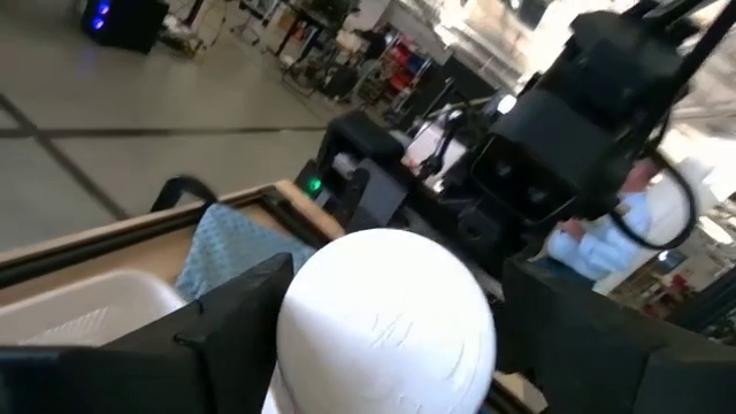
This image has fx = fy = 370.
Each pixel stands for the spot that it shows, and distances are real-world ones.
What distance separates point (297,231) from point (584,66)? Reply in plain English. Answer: Going straight from point (297,231) to point (584,66) covers 26.7 in.
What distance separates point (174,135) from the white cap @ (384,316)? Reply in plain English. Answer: Going straight from point (174,135) to the white cap @ (384,316) covers 112.5 in.
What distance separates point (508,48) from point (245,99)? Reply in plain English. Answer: Going straight from point (508,48) to point (245,99) covers 127.4 in.
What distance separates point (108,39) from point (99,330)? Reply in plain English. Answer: Going straight from point (108,39) to point (99,330) covers 143.5 in.
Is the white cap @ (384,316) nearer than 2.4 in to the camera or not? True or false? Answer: false
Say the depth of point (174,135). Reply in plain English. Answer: Along the camera's viewing axis, point (174,135) is 100.1 in out.
